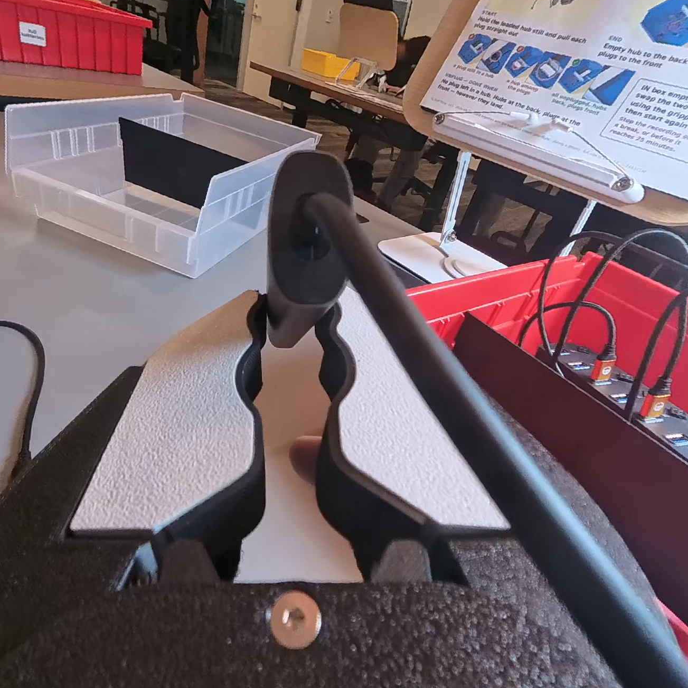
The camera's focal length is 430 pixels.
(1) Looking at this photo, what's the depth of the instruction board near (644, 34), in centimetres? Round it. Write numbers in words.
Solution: Thirty-nine centimetres
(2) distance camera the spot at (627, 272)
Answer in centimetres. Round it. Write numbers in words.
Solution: Thirty-nine centimetres
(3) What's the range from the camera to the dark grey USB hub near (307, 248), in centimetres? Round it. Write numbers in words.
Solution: Eight centimetres
